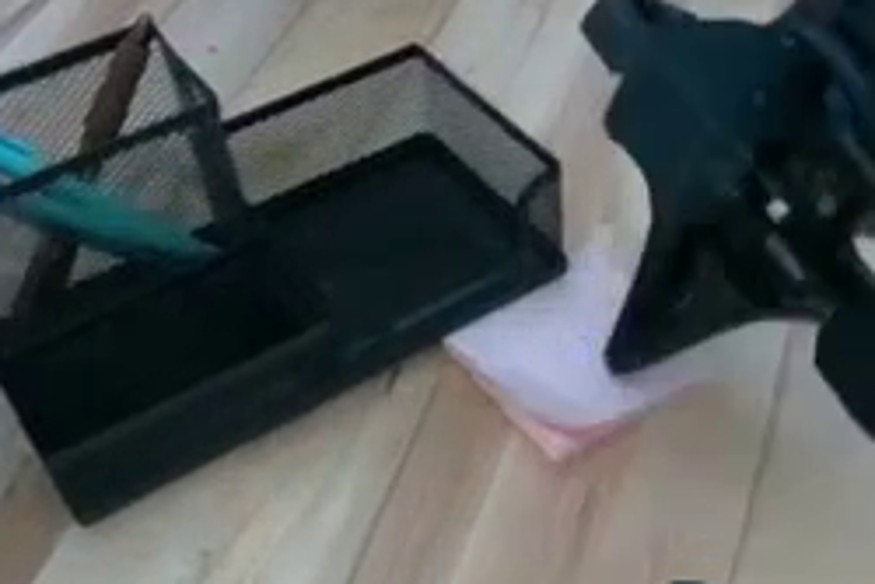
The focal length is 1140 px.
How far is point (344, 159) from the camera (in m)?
0.48
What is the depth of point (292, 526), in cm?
38.6
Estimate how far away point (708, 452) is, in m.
0.41
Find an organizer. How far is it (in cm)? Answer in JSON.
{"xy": [365, 194], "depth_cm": 47.8}
